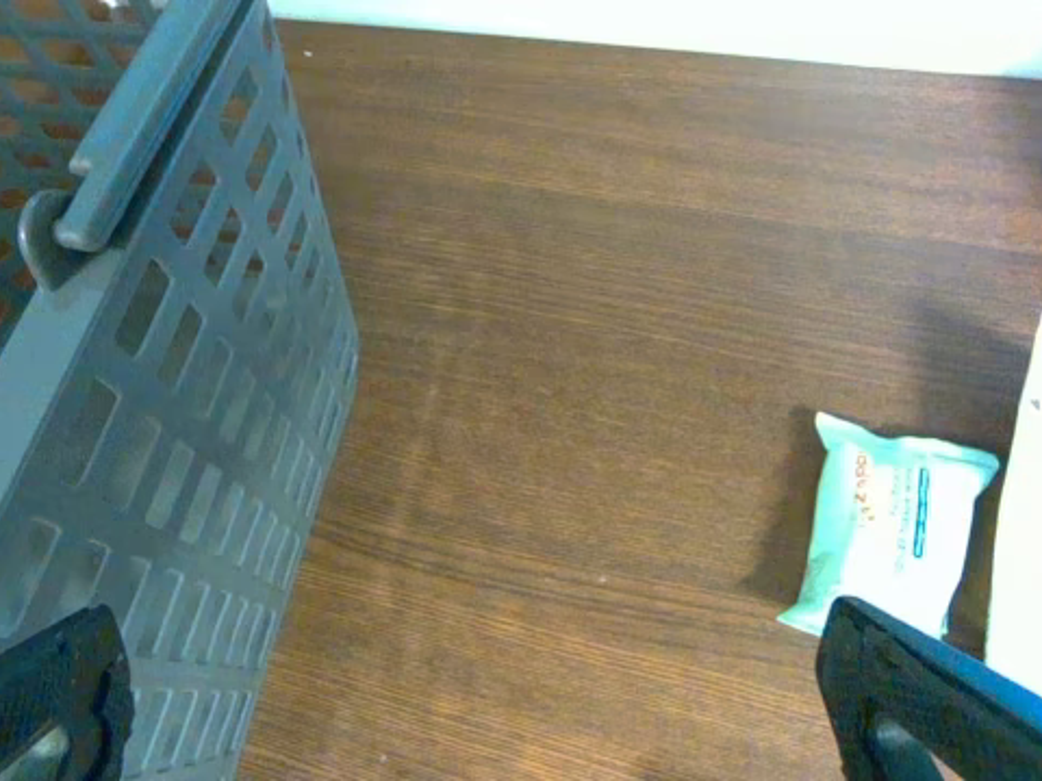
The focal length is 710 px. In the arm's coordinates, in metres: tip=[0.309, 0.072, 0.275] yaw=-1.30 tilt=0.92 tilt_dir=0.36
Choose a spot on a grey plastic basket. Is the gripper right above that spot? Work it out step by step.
Grey plastic basket: pixel (174, 478)
Going straight down, the gripper lands at: (541, 713)
Error right in the image ≈ -0.105 m
Error up in the image ≈ 0.060 m
Image right, in the arm's axes = (cos(yaw), sin(yaw)) = (cos(-1.30), sin(-1.30)) = (0.267, -0.964)
Image up, in the arm's axes = (-sin(yaw), cos(yaw)) = (0.964, 0.267)
Move = error right × image right + error up × image up = -0.105 × (0.267, -0.964) + 0.060 × (0.964, 0.267) = (0.030, 0.117) m
New position = tip + move = (0.309, 0.072) + (0.030, 0.117) = (0.339, 0.189) m
Length of the move = √(0.030² + 0.117²) = 0.121 m
Lined up (within 0.02 m)? 0.121 ≥ 0.02, so no
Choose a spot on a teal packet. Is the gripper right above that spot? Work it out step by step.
Teal packet: pixel (901, 484)
Going straight down, the gripper lands at: (541, 713)
Error right in the image ≈ 0.179 m
Error up in the image ≈ 0.100 m
Image right, in the arm's axes = (cos(yaw), sin(yaw)) = (cos(-1.30), sin(-1.30)) = (0.267, -0.964)
Image up, in the arm's axes = (-sin(yaw), cos(yaw)) = (0.964, 0.267)
Move = error right × image right + error up × image up = 0.179 × (0.267, -0.964) + 0.100 × (0.964, 0.267) = (0.144, -0.146) m
New position = tip + move = (0.309, 0.072) + (0.144, -0.146) = (0.453, -0.074) m
Length of the move = √(0.144² + (-0.146)²) = 0.205 m
Lined up (within 0.02 m)? 0.205 ≥ 0.02, so no
